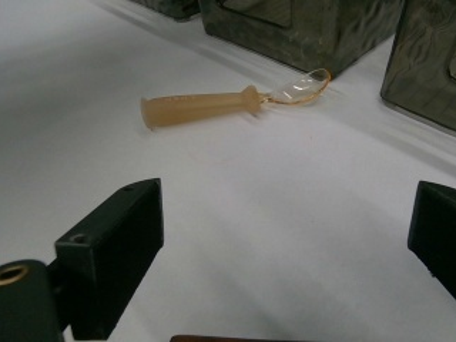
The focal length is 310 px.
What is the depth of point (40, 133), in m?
0.23
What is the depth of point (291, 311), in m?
0.13
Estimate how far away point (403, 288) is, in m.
0.13
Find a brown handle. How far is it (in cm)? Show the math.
Location: (167, 110)
Endpoints: (143, 113), (258, 100)
Apparent size = √((258 − 143)² + (113 − 100)²) = 116 px
Physical size ≈ 7.7 cm
Depth = focal length × physical size ÷ apparent size = 310 × 7.7 ÷ 116 = 20.6 cm
